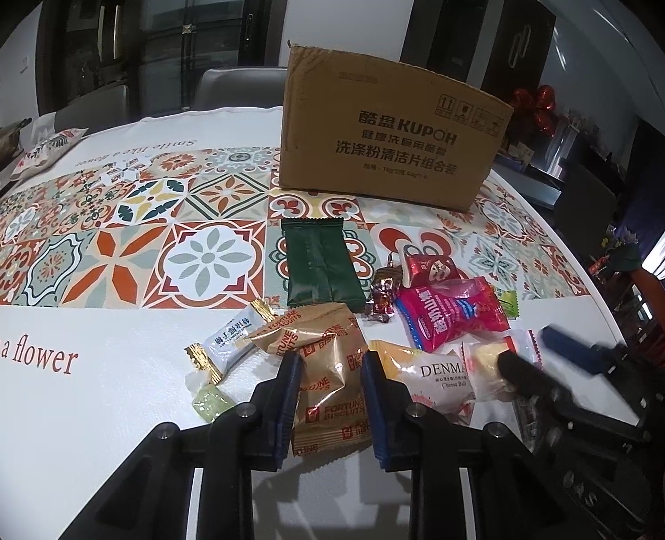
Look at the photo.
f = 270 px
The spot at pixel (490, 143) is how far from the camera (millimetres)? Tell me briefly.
Roughly 238 mm.
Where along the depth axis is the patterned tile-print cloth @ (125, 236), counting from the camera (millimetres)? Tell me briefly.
About 198 mm.
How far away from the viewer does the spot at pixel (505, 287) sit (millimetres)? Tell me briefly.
228 mm, roughly.
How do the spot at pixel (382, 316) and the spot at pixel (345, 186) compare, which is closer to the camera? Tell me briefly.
It looks like the spot at pixel (382, 316) is nearer.
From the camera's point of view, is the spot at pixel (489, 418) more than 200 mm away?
no
